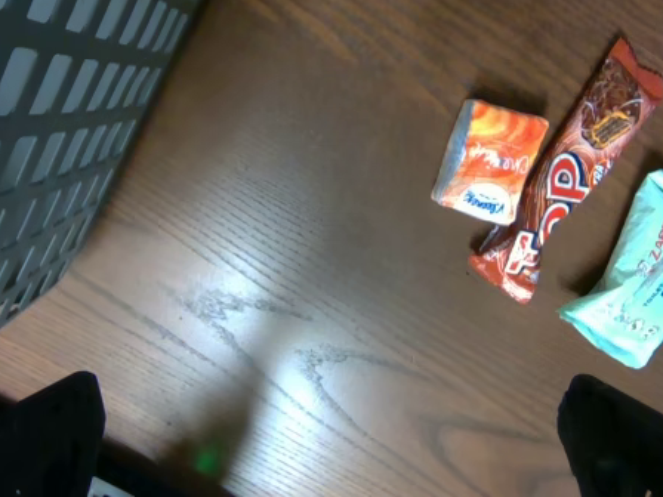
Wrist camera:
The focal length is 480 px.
Query: What depth would a depth sensor at the camera report for the orange packet near (496, 136), in inches? Return JSON.
Result: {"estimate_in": 12.1}
Query: Please work out how wide the orange packet near (496, 136) is. Give it in inches. Return JSON.
Result: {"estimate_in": 2.2}
